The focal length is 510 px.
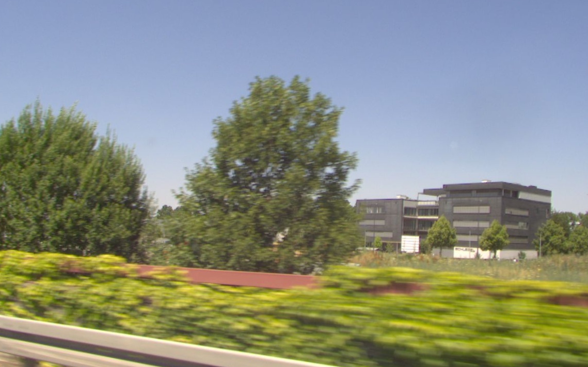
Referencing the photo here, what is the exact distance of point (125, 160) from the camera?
2098cm

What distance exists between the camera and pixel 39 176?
742 inches

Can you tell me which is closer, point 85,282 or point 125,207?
point 85,282

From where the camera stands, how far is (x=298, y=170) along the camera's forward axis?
14.4 metres

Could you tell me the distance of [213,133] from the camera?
15.6 meters

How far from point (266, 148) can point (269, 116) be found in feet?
4.36

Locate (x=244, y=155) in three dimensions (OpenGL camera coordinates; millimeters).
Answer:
(-1486, 807, -15243)

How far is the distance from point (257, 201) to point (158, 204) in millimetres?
7536

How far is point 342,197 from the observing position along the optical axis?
55.6ft

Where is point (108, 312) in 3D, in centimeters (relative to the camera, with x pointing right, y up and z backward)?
(-179, -120, -473)

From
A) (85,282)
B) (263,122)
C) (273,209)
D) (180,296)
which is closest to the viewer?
(180,296)

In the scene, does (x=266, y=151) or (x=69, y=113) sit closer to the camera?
(x=266, y=151)

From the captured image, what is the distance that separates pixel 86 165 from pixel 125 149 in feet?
8.65

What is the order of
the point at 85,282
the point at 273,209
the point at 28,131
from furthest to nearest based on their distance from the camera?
the point at 28,131
the point at 273,209
the point at 85,282

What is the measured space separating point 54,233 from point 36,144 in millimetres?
3692

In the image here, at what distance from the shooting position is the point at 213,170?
17.0 meters

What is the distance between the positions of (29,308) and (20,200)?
13.9 meters

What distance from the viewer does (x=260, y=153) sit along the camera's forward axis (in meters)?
16.0

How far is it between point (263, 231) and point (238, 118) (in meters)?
3.69

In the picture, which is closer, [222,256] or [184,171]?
[222,256]

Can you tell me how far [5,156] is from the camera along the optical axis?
18.5 m

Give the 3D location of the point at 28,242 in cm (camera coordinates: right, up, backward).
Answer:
(-937, -200, -1726)

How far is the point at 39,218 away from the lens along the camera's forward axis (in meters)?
17.3
